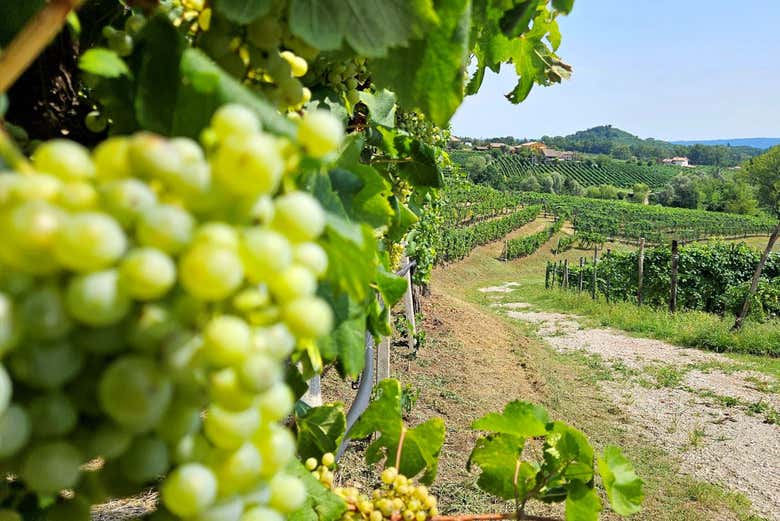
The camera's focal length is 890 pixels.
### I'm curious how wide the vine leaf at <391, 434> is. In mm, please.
90 mm wide.

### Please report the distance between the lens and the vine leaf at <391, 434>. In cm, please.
Around 82.3 cm.

